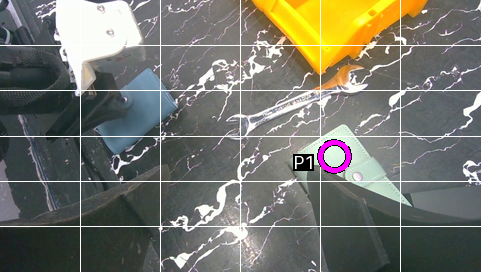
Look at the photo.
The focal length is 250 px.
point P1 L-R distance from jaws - Right by 4.1 inches
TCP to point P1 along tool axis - 2.5 inches
